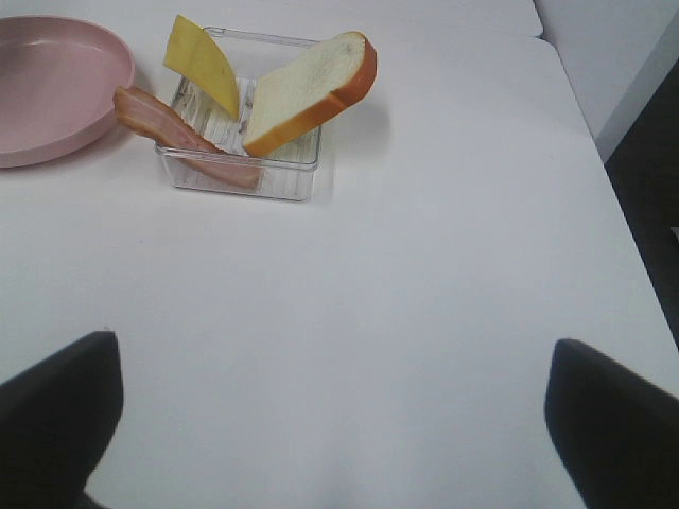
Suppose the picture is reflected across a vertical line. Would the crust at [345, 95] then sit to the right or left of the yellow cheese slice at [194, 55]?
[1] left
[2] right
[1] left
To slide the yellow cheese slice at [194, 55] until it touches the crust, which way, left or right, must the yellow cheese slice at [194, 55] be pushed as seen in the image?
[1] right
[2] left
[1] right
